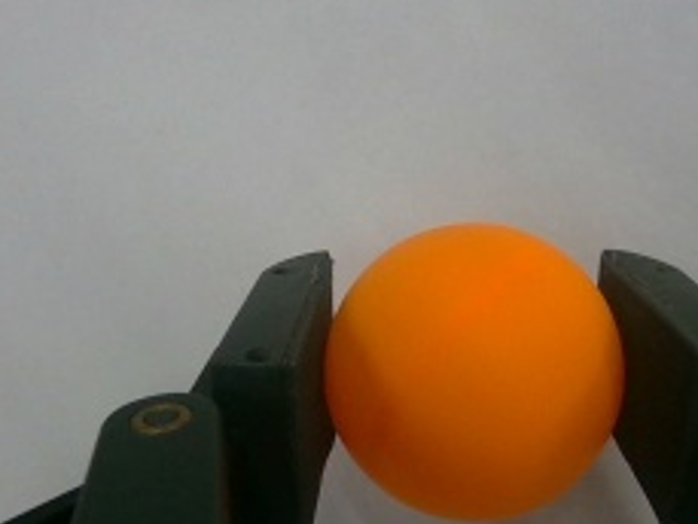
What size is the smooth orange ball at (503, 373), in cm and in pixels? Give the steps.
Physical size: about 4.1 cm
Opposite edges: (327, 373), (623, 373)
Size in the image = 623 - 327 = 296 px
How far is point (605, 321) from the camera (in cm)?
9.2
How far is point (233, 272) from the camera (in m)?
0.128
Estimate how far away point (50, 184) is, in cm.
13.6
